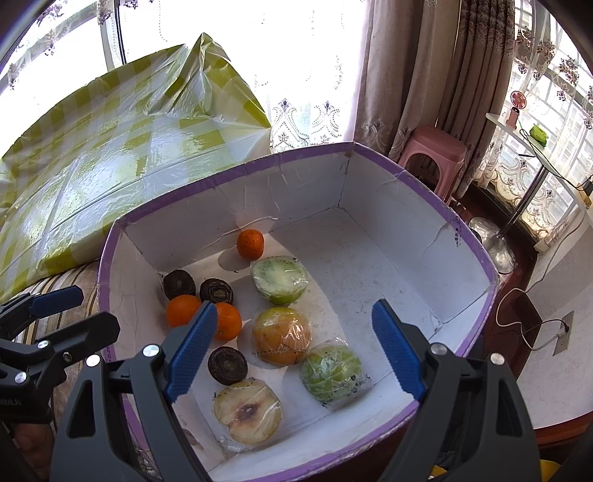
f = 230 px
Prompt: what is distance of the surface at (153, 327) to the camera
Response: 19.7 centimeters

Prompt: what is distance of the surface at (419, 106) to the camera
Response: 75.0 centimeters

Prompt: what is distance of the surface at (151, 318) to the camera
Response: 20.0 centimeters

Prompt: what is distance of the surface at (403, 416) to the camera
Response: 9.5 centimeters

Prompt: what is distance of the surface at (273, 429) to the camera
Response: 15.1 centimeters

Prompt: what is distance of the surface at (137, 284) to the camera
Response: 19.7 centimeters

